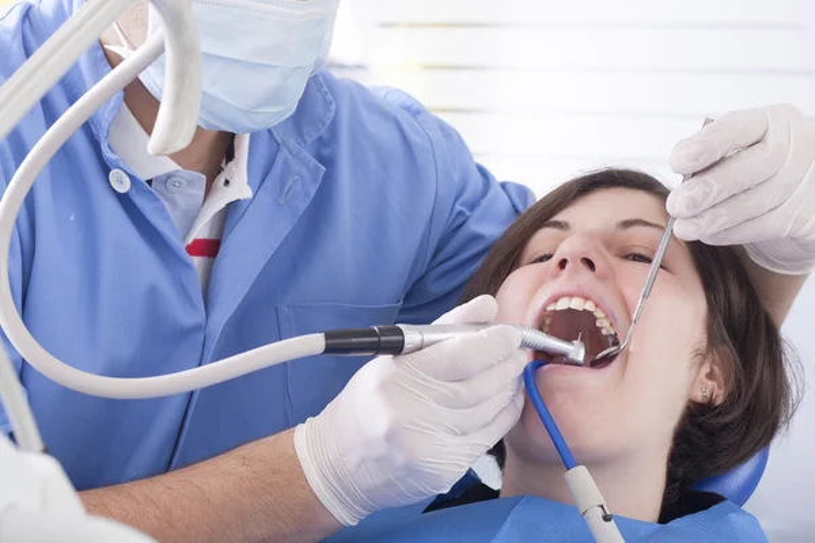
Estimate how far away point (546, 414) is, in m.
0.83
